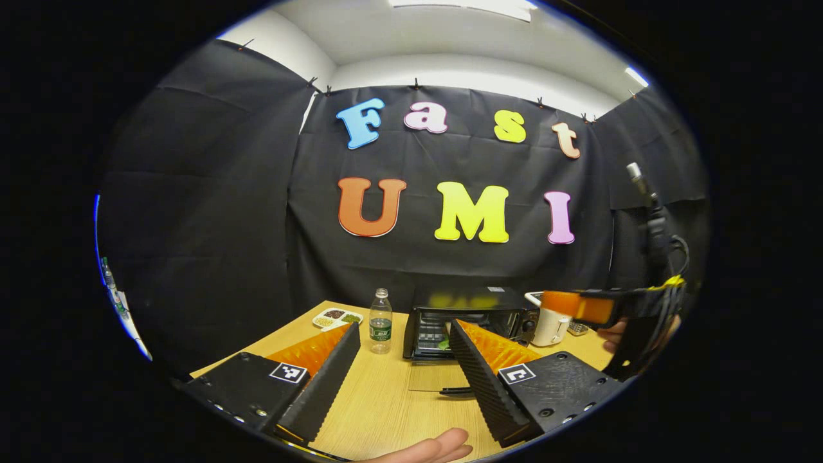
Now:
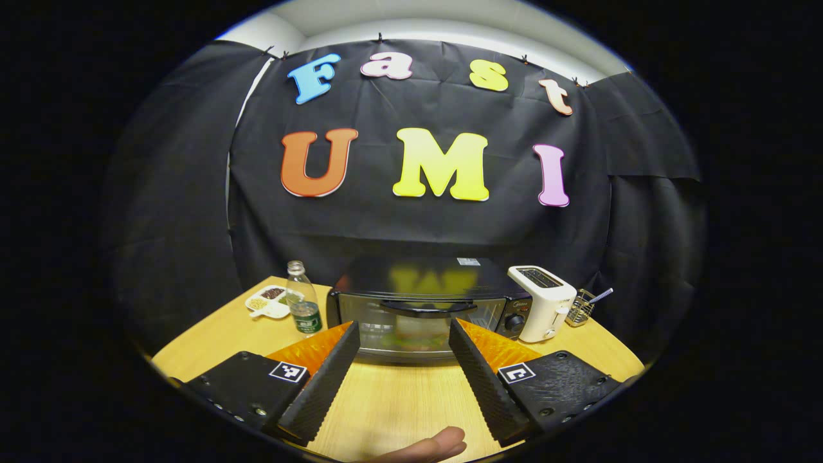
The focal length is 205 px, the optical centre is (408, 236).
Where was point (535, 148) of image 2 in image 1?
[546, 195]
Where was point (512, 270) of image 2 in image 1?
[527, 295]
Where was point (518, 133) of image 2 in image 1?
[533, 182]
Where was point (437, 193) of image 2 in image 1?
[469, 237]
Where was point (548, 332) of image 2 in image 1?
[554, 337]
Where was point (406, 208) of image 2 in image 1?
[445, 249]
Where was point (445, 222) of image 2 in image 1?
[474, 260]
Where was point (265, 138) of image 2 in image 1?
[320, 177]
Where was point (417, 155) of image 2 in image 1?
[453, 206]
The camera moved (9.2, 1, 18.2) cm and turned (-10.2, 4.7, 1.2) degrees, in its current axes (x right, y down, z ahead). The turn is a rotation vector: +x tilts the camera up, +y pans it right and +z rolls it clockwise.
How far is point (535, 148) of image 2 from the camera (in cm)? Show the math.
Match in image 1: (546, 195)
Lens distortion: too large to triangulate
Estimated depth ~ 61.2 cm
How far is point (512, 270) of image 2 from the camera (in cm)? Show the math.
Match in image 1: (527, 295)
Lens distortion: too large to triangulate
Estimated depth ~ 47.0 cm
